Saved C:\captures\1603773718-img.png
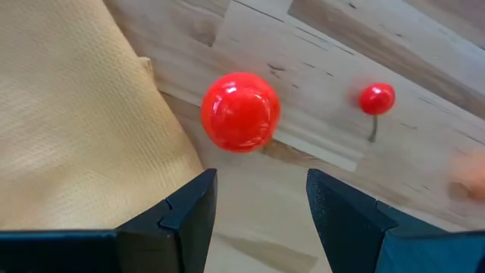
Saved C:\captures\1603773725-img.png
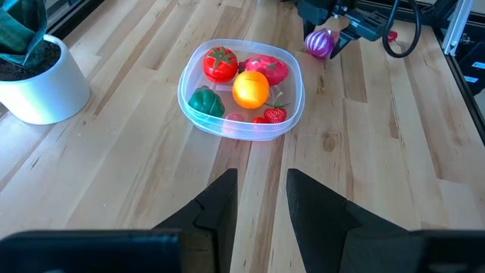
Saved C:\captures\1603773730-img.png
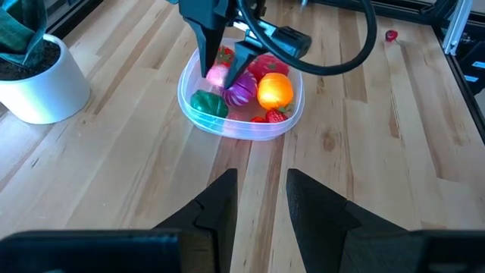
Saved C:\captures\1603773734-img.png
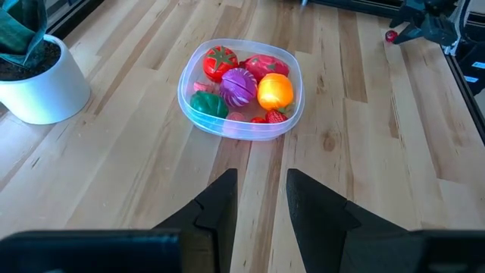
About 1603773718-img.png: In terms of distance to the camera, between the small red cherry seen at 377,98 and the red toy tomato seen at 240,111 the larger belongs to the small red cherry.
